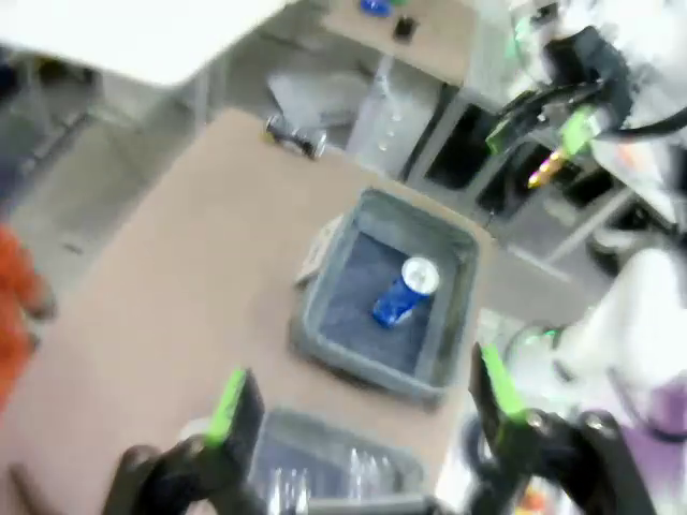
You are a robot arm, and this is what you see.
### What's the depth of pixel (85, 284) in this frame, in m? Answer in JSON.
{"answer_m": 0.484}

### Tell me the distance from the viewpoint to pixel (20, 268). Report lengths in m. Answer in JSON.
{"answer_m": 0.495}

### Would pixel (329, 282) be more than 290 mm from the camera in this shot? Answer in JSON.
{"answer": true}

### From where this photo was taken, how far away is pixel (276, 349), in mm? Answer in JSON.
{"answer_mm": 529}

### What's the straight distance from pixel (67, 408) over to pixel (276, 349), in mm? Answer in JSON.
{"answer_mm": 310}

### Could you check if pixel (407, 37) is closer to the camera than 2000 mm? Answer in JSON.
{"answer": true}

